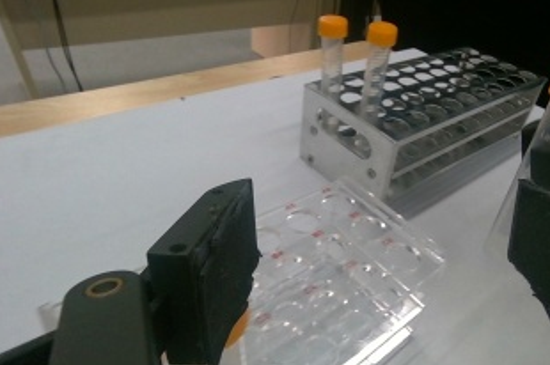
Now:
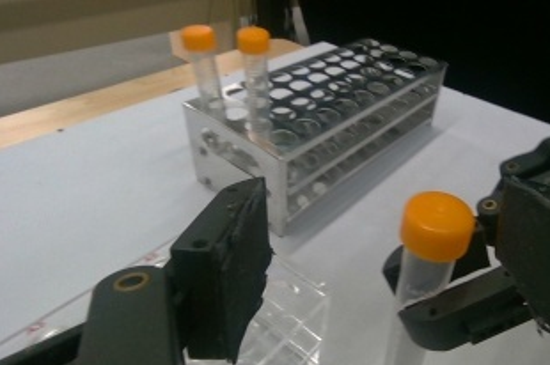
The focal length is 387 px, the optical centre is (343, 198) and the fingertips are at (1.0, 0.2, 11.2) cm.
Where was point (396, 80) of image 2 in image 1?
[497, 88]
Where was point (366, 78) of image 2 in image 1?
[468, 83]
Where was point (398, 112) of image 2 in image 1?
[493, 119]
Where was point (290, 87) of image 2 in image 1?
[398, 82]
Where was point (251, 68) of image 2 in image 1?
[373, 58]
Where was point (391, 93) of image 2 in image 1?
[492, 99]
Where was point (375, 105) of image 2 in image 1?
[479, 107]
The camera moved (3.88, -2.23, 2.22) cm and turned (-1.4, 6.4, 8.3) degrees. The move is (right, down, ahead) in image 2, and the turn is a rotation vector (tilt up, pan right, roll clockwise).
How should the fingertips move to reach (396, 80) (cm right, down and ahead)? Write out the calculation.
Match in image 1: (497, 88)
Lens distortion: small
Corrected for the turn = (497, 88) rotated by (1.4, -6.4, -8.3) degrees = (433, 64)
Shift in x = 433 - 396 = 37 px
Pixels from centre = 433 - 343 = 90 px
Depth = (focal length * move right - pixels from centre * move ahead) / shift = (387 * 3.88 - 90 * 2.22) / 37 = (1501.56 - 199.8) / 37 = 1301.76 / 37 = 35.2 cm
Right of the camera = (x - centre x) * depth / focal length = (396 - 343) * 35.2 / 387 = 4.8 cm
Down from the camera = (y - centre y) * depth / focal length = (80 - 198) * 35.2 / 387 = -10.7 cm
From the fingertips = (right, down, depth) - fingertips = (4.8, -10.7, 35.2) - (1.0, 0.2, 11.2) = (3.8, -10.9, 24.0) cm
If I closed now, would that point be between the fingertips? no
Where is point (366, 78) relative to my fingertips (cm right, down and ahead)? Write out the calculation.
Match in image 1: (468, 83)
Lens distortion: small
Corrected for the turn = (468, 83) rotated by (1.4, -6.4, -8.3) degrees = (405, 62)
Shift in x = 405 - 366 = 39 px
Pixels from centre = 405 - 343 = 62 px
Depth = (focal length * move right - pixels from centre * move ahead) / shift = (387 * 3.88 - 62 * 2.22) / 39 = (1501.56 - 137.64) / 39 = 1363.92 / 39 = 35.0 cm
Right of the camera = (x - centre x) * depth / focal length = (366 - 343) * 35.0 / 387 = 2.1 cm
Down from the camera = (y - centre y) * depth / focal length = (78 - 198) * 35.0 / 387 = -10.9 cm
From the fingertips = (right, down, depth) - fingertips = (2.1, -10.9, 35.0) - (1.0, 0.2, 11.2) = (1.1, -11.1, 23.8) cm
If I closed now, would that point be between the fingertips? no
